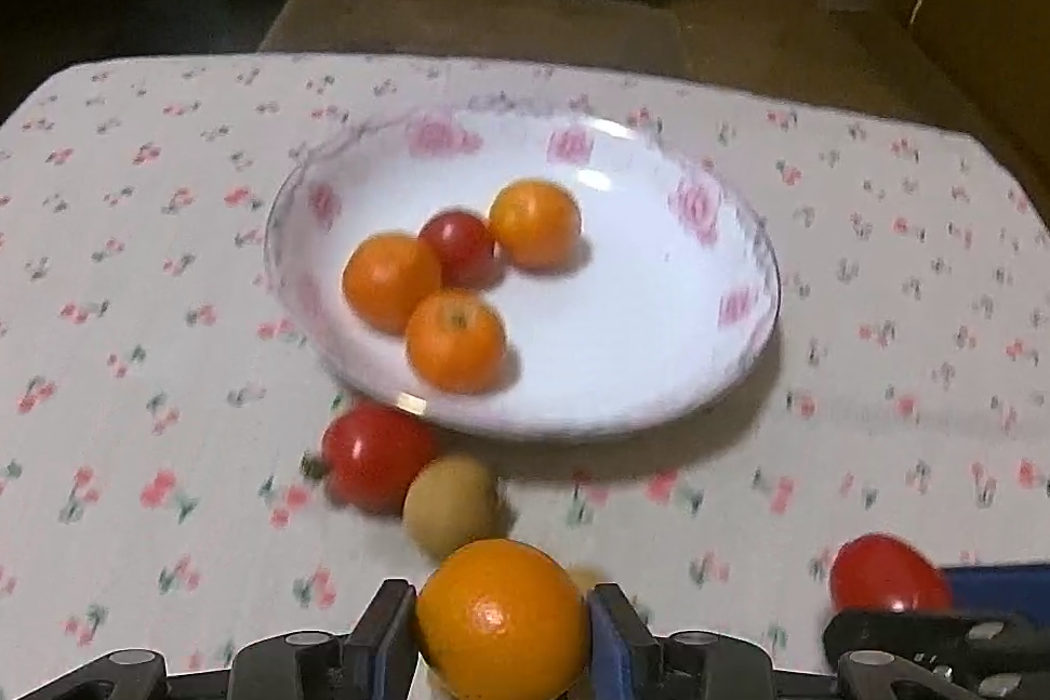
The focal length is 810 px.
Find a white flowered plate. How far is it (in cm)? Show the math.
Location: (662, 314)
Edge pixels: (267, 226), (774, 318)
Span in the image = sqrt((774 - 267)**2 + (318 - 226)**2) = 515 px
Real span ~ 18.1 cm
Depth = focal length * real span / span in the image = 810 * 18.1 / 515 = 28.5 cm
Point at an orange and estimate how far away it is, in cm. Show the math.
Location: (500, 616)
Edge pixels: (452, 555), (555, 698)
Span in the image = sqrt((555 - 452)**2 + (698 - 555)**2) = 176 px
Real span ~ 3.2 cm
Depth = focal length * real span / span in the image = 810 * 3.2 / 176 = 14.7 cm
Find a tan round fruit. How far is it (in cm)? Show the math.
Location: (452, 504)
Edge pixels: (405, 526), (498, 483)
Span in the image = sqrt((498 - 405)**2 + (526 - 483)**2) = 102 px
Real span ~ 2.9 cm
Depth = focal length * real span / span in the image = 810 * 2.9 / 102 = 23.0 cm
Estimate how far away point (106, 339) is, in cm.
27.2
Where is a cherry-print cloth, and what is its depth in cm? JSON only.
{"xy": [37, 464], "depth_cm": 23.5}
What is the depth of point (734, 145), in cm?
39.9
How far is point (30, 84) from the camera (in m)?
0.469
